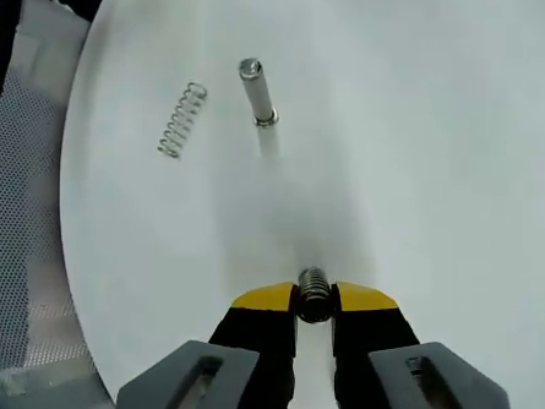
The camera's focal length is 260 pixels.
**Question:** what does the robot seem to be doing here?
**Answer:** it seems to be handling small metal parts, with a ridged cylindrical piece held between its fingers.

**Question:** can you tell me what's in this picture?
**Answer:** a gripper with yellow-tipped fingers holds a small ridged metal piece over a white surface, with a loose coil spring and a metal pin further away.

**Question:** Which object, the spring-clad pin at (314, 295) or the spot at (141, 353), has more distance to the camera? Tell me briefly.
**Answer:** The spot at (141, 353).

**Question:** How far are the spot at (475, 345) and the spring-clad pin at (314, 295) from each other (inches)? Tell me briefly.
**Answer:** Roughly 5.8 inches in a straight line.

**Question:** does the spot at (392, 124) exceed 14 inches in distance from the camera
**Answer:** nope

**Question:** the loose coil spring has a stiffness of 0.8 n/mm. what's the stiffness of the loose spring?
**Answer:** 0.8 n/mm

**Question:** Depth to the spot at (283, 250), please. I need it in inches. Tell me briefly.
**Answer:** The camera is 6.1 inches from the spot at (283, 250).

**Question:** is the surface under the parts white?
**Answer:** yes, the surface is white.

